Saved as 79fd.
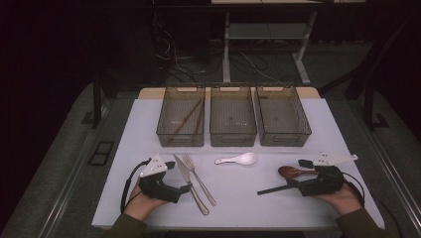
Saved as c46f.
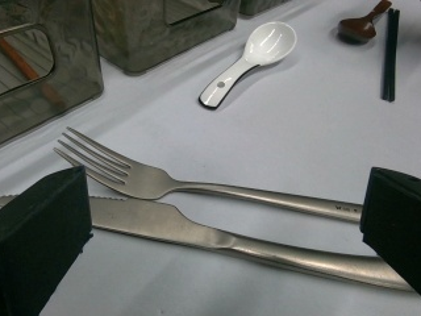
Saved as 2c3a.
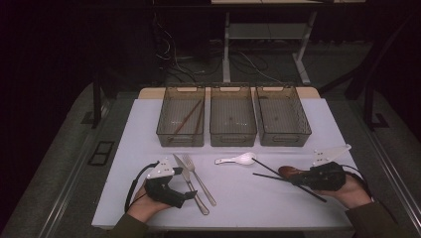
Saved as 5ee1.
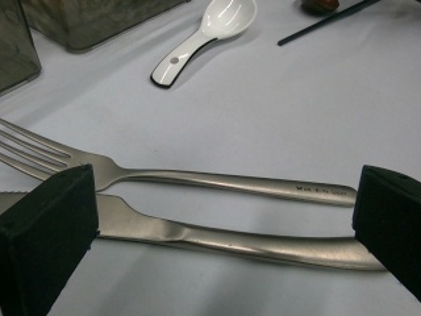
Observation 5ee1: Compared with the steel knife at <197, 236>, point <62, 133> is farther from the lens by 28mm.
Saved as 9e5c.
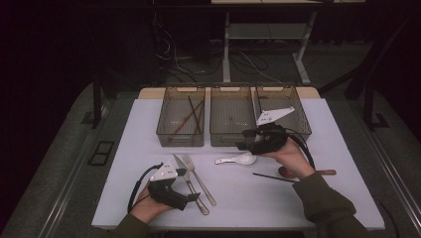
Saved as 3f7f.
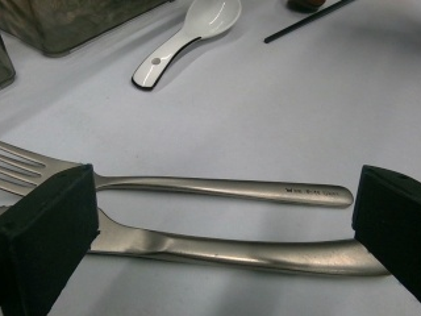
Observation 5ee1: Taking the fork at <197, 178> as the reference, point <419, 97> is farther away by 93mm.
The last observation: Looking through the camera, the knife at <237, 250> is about 124mm away.
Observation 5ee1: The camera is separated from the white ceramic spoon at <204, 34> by 223mm.
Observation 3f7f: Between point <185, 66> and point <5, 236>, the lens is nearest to point <5, 236>.
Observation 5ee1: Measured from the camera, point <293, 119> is 199mm away.
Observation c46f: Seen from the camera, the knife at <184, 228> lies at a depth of 146mm.
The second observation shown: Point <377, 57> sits 311mm from the camera.
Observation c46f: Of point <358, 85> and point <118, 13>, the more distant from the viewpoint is point <358, 85>.
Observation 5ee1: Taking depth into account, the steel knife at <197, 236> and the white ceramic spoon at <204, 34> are 162mm apart.
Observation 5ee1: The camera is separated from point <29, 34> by 164mm.
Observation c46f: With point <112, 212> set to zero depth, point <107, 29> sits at 67mm.
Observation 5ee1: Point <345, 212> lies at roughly 157mm from the camera.
